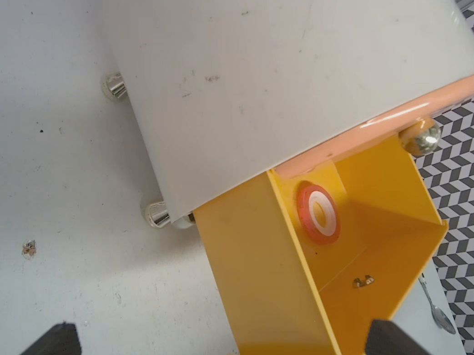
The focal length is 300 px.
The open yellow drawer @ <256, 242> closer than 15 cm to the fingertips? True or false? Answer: true
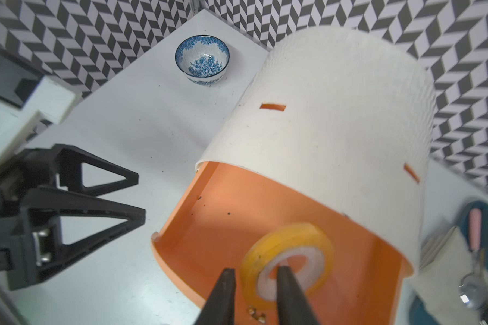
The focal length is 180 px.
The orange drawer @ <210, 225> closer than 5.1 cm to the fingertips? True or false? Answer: false
